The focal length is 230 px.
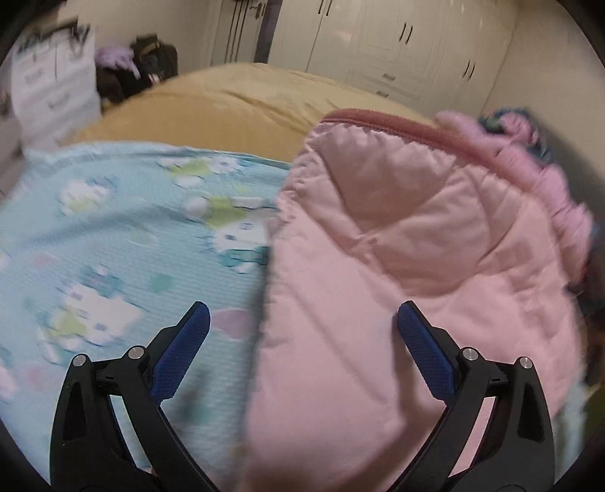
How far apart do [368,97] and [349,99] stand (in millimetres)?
250

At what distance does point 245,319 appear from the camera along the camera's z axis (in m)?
0.18

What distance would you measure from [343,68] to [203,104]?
6.564 feet

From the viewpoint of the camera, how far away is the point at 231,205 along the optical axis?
0.764 feet

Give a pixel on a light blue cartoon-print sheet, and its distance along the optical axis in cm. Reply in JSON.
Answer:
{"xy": [114, 227], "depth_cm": 18.6}

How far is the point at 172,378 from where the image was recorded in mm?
64

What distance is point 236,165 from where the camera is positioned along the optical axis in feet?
0.95

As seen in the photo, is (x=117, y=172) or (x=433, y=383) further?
(x=117, y=172)

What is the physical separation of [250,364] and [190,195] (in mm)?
186

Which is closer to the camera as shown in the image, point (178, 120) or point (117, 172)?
point (117, 172)

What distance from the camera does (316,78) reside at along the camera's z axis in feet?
3.47

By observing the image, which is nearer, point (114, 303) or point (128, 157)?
point (114, 303)

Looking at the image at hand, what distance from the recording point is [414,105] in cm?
195.2

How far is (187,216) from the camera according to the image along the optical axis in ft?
0.72

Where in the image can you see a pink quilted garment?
(397, 265)

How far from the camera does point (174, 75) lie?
1.27m

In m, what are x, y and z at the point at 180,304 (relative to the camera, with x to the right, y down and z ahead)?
(-0.100, 0.052, 0.168)

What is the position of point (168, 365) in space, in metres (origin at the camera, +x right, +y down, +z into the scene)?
(-0.047, 0.044, 0.064)

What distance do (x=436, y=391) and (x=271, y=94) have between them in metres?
0.74
